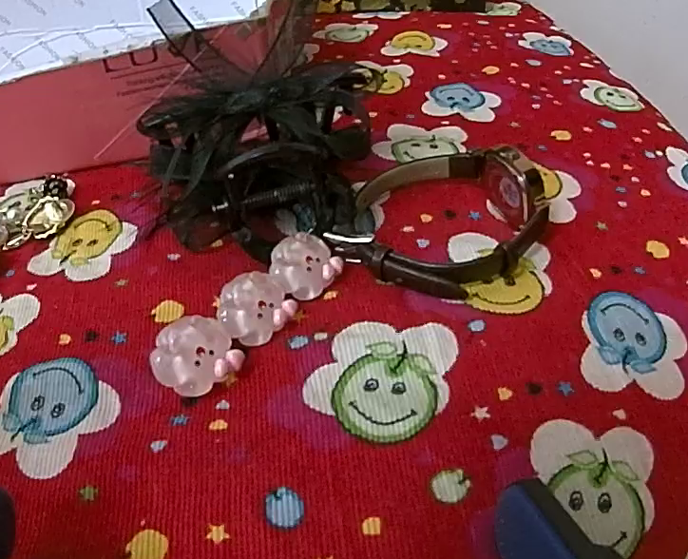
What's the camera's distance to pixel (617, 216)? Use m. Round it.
0.19 m
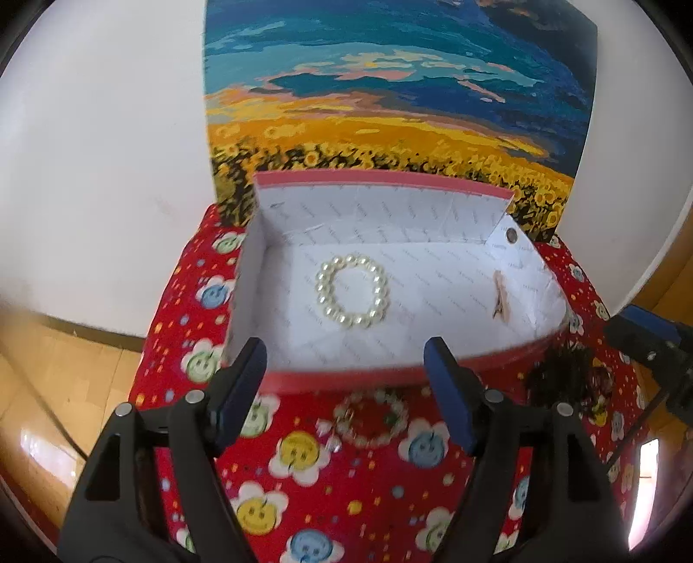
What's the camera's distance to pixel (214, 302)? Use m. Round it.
0.23 m
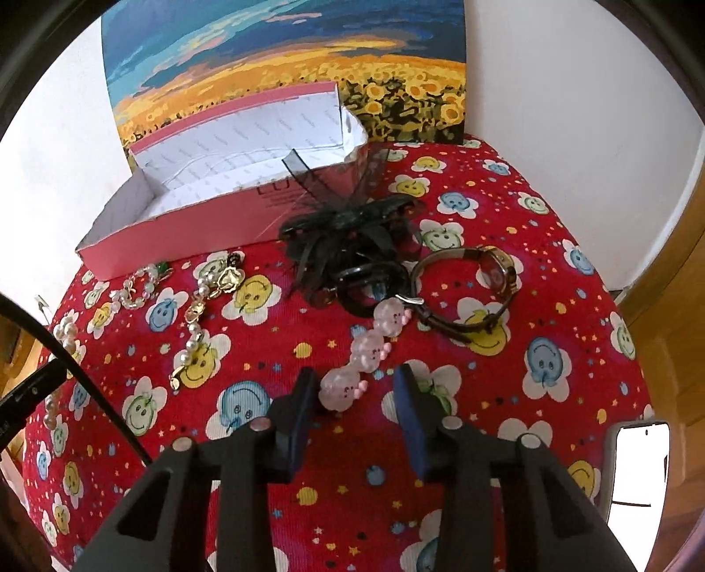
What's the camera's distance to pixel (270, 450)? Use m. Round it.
0.07 m
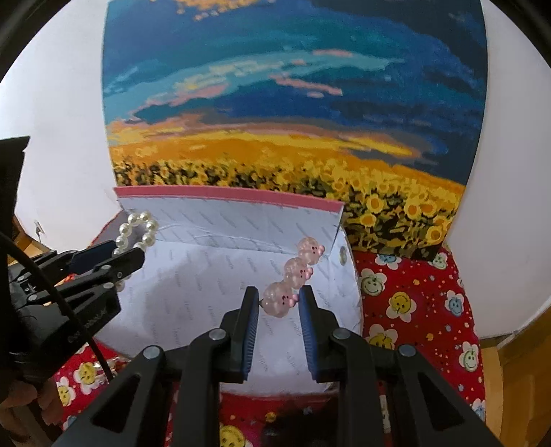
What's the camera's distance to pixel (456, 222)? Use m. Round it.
0.26 m
